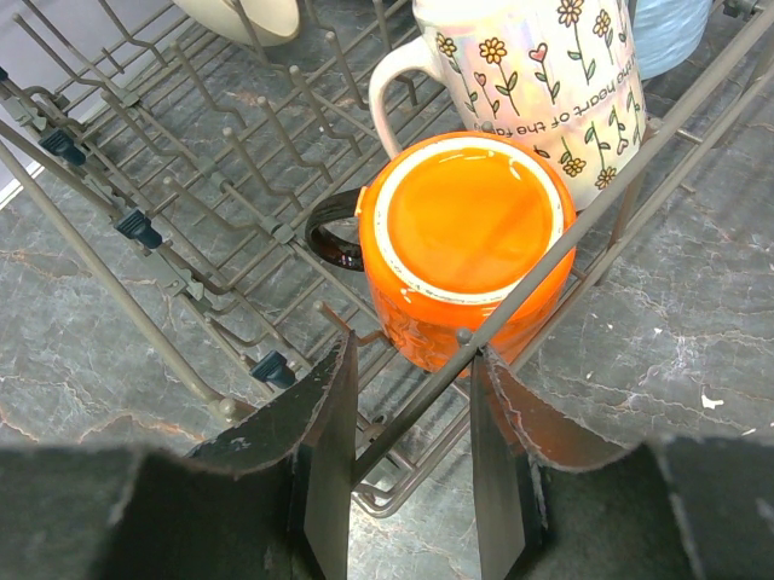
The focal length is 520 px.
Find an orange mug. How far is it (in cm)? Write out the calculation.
Position in the image: (463, 212)
Edge pixels: (371, 293), (533, 152)
Span in the image = √((533 - 371)² + (293 - 152)²) = 215 px
Physical span ≈ 8.3 cm
Depth = focal length · physical span / span in the image = 520 · 8.3 / 215 = 20.1 cm
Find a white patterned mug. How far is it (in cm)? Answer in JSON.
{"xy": [531, 59], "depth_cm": 21.3}
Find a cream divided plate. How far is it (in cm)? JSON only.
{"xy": [275, 24], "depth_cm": 34.6}
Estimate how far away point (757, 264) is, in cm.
30.0
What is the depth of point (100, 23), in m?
0.451
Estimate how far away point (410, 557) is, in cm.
27.2
